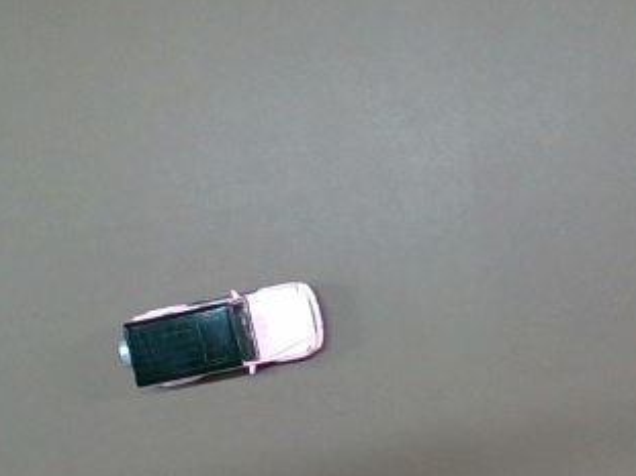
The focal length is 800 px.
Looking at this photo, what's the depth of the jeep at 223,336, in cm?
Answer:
52.1 centimeters.
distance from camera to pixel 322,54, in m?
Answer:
0.560 meters.
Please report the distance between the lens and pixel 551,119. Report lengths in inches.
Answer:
21.3 inches.
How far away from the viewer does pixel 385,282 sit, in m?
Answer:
0.549 meters.
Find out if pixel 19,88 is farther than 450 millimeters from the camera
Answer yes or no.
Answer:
Yes.
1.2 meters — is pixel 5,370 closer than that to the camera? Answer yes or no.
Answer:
Yes.
